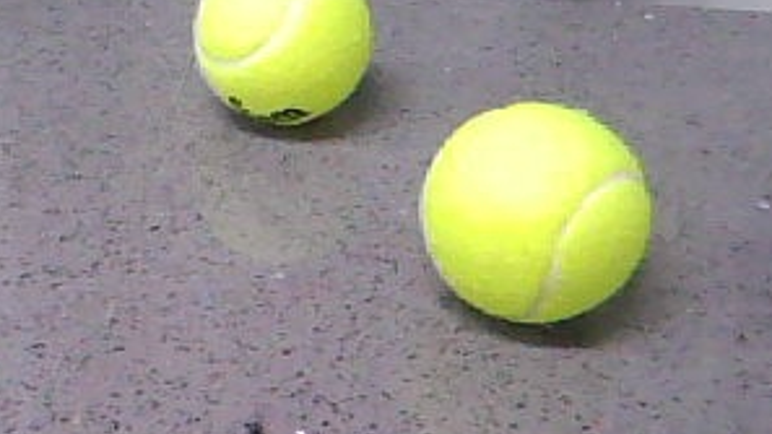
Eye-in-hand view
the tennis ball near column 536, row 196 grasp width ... 6.5 cm
